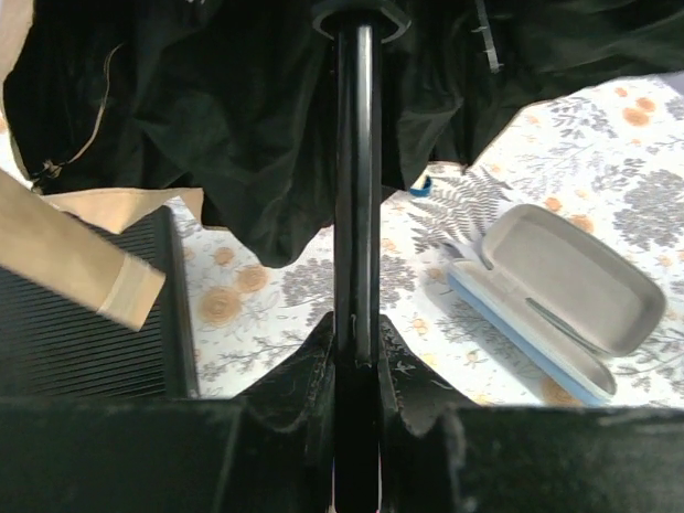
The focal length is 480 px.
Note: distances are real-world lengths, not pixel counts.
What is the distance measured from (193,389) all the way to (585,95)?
0.643 meters

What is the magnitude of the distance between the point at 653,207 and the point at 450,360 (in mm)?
339

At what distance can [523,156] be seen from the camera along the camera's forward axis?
1.921ft

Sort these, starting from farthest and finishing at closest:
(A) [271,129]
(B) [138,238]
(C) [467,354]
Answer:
(C) [467,354] → (B) [138,238] → (A) [271,129]

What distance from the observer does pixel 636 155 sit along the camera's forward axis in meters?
0.602

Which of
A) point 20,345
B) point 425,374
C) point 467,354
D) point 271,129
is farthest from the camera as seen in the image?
point 467,354

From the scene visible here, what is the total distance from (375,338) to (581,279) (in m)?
0.428

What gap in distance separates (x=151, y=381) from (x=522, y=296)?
343 millimetres

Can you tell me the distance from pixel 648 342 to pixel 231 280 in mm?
415

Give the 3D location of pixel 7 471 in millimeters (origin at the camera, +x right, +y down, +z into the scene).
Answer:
(-22, 14, 32)

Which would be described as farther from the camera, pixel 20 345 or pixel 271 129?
pixel 20 345

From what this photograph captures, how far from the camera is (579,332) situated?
444 mm

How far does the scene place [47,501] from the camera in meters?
0.031

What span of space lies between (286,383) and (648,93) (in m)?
0.796

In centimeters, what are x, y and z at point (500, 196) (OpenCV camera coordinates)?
(18.5, -6.9, 54.5)

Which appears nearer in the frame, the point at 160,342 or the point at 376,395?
the point at 376,395

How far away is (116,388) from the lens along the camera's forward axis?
0.332m

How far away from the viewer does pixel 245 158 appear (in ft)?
0.391

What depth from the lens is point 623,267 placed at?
1.439 ft

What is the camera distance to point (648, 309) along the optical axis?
1.413 ft

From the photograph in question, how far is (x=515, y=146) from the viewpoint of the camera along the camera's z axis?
0.594m

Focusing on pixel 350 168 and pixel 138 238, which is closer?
pixel 350 168

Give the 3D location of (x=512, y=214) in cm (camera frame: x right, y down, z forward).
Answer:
(17.7, -4.3, 48.5)
